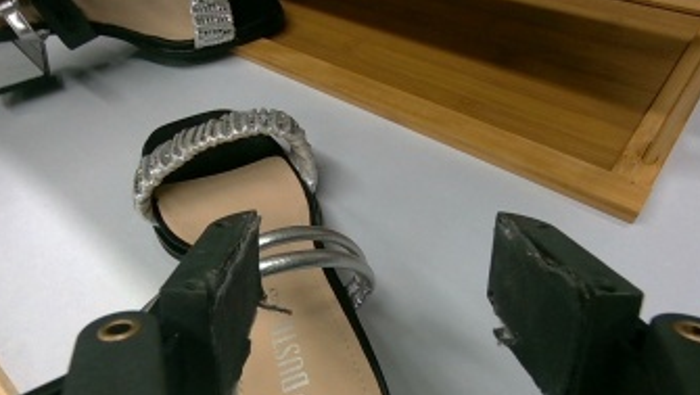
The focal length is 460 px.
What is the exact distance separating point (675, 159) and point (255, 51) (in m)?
0.29

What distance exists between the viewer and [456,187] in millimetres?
260

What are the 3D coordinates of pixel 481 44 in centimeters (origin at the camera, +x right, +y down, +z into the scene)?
(9.7, -11.2, 34.2)

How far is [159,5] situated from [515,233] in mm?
361

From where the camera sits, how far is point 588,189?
240mm

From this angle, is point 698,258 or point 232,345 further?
point 698,258

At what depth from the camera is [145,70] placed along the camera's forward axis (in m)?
0.37

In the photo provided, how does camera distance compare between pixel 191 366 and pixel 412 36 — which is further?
pixel 412 36

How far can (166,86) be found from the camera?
1.148 ft

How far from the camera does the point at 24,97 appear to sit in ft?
1.18

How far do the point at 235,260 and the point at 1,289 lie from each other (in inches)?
9.21

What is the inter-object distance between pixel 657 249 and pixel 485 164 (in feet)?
0.31

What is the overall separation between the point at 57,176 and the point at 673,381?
0.34 m

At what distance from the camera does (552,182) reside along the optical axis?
9.82 inches

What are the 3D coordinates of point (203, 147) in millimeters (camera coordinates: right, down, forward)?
(-74, -25, 228)

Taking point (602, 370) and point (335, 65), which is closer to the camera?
point (602, 370)

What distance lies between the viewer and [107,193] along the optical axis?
27.9 cm

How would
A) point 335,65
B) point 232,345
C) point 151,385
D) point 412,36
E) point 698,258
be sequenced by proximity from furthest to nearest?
point 412,36 → point 335,65 → point 698,258 → point 232,345 → point 151,385

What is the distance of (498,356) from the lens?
195mm

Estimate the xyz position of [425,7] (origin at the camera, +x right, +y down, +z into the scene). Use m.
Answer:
(0.062, -0.157, 0.383)

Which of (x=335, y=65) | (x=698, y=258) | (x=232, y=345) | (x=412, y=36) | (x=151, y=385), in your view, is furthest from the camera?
(x=412, y=36)

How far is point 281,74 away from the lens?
0.34m

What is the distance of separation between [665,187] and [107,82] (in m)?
0.39
